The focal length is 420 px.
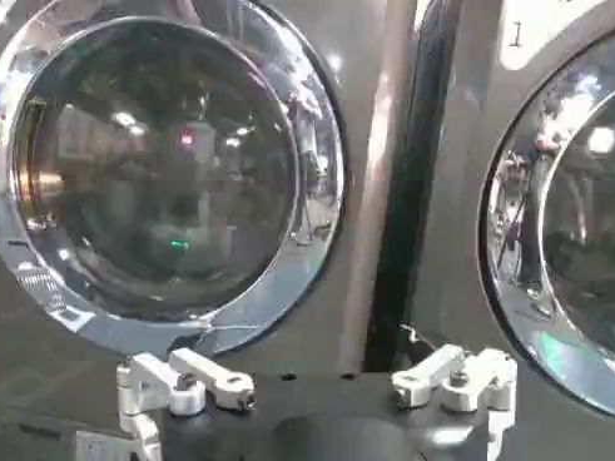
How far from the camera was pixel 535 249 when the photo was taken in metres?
0.559

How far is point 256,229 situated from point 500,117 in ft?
1.187

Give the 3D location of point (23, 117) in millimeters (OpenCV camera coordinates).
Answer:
(-422, -168, 597)

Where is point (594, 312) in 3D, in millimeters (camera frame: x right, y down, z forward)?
(392, 112, 576)

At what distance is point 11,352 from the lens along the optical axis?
25.32 inches

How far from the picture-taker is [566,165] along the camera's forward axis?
0.554 meters

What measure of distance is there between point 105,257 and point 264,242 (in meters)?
0.271

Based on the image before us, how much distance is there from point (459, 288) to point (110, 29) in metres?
0.608

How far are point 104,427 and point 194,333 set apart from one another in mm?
240

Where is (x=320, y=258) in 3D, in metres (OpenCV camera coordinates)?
(0.017, 0.040, 0.587)

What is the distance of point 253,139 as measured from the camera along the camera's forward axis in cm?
59.5

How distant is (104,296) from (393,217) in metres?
0.458

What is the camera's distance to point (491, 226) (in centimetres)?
56.1

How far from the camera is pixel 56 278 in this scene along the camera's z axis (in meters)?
0.618

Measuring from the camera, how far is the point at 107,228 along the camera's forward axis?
2.118ft

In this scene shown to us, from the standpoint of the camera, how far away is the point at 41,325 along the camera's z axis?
635mm

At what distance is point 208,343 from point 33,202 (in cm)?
34.9

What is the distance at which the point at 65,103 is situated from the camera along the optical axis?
2.040 feet
